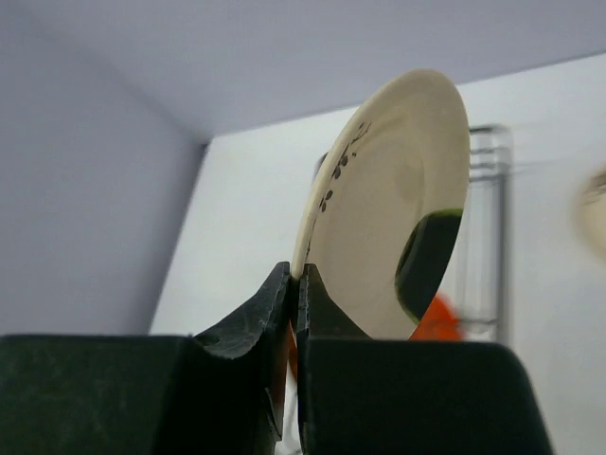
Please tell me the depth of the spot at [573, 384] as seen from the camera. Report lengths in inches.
15.1 inches
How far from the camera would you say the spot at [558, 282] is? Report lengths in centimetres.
42.3 centimetres
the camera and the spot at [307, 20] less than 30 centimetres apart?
no
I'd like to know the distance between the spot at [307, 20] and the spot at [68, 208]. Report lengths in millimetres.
548 millimetres
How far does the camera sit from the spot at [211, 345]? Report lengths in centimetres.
7.0 centimetres
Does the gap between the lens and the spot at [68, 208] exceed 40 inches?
no
